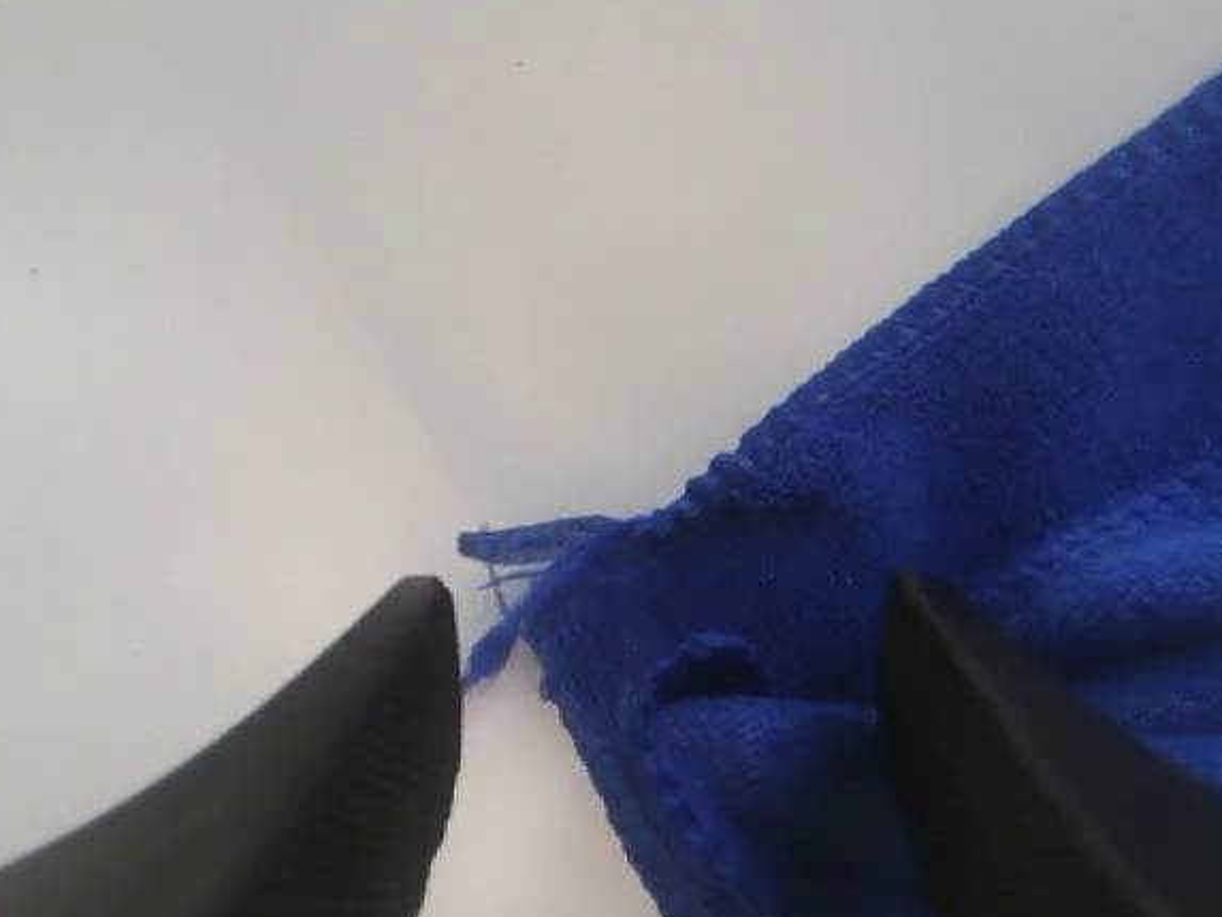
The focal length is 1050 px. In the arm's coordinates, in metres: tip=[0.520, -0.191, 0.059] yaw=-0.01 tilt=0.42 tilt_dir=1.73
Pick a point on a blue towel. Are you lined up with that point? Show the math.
Blue towel: pixel (1086, 433)
Going straight down, the gripper lands at: (678, 611)
Offset right in the image ≈ 0.054 m
Offset up in the image ≈ 0.025 m
Image right, in the arm's axes = (cos(yaw), sin(yaw)) = (cos(-0.01), sin(-0.01)) = (1.000, -0.010)
Image up, in the arm's axes = (-sin(yaw), cos(yaw)) = (0.010, 1.000)
Move = offset right * image right + offset up * image up = 0.054 * (1.000, -0.010) + 0.025 * (0.010, 1.000) = (0.054, 0.024) m
New position = tip + move = (0.520, -0.191) + (0.054, 0.024) = (0.574, -0.167) m
Distance to move = sqrt(0.054^2 + 0.024^2) = 0.059 m
Lined up (within 0.02 m)? 0.059 >= 0.02, so no
